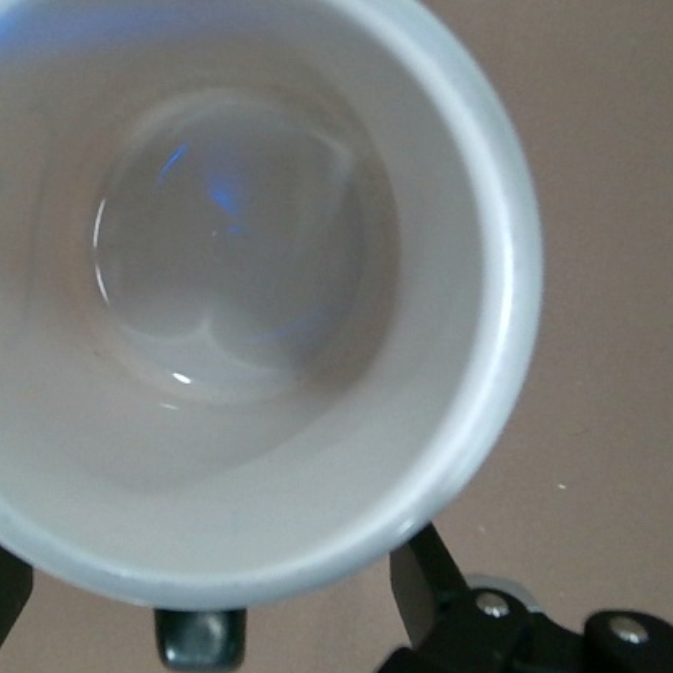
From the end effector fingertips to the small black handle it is 5.0 cm.
